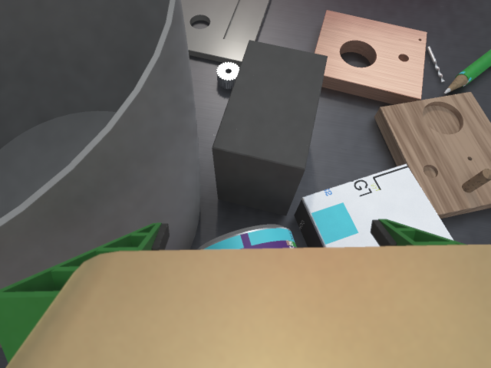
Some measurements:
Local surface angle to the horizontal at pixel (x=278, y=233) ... 39 deg
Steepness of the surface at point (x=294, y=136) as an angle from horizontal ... 0 deg
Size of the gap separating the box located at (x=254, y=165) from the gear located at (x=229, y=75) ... 3.4 centimeters
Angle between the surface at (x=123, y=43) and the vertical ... 3 deg
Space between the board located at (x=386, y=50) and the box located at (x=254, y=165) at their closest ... 5.8 centimeters
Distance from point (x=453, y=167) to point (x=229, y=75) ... 25.8 centimeters
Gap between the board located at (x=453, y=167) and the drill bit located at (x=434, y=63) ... 3.1 centimeters
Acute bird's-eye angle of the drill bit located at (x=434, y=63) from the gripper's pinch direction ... 86 deg
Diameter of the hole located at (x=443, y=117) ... 4.4 centimeters
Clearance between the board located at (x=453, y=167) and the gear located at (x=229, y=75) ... 16.2 centimeters
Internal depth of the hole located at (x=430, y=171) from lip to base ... 0.4 centimeters
